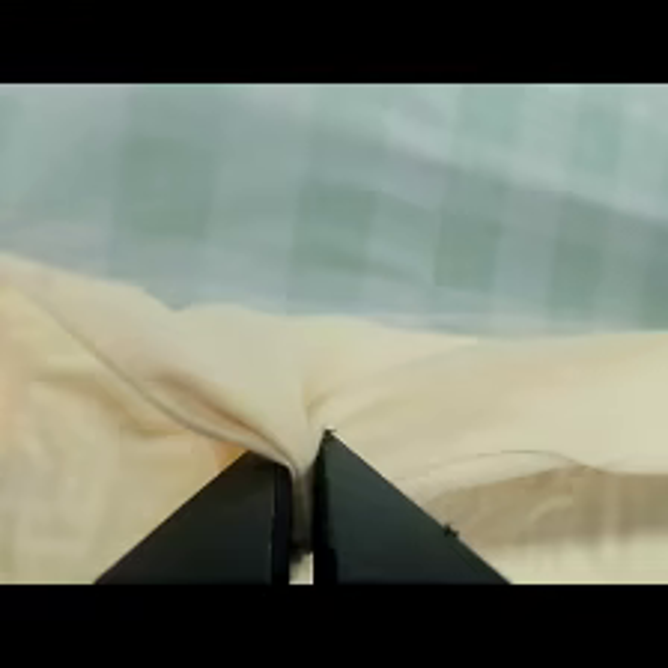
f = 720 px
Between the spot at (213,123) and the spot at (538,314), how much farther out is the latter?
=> approximately 91 millimeters
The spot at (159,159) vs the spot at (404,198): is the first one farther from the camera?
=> no
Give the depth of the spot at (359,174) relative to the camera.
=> approximately 325 millimeters
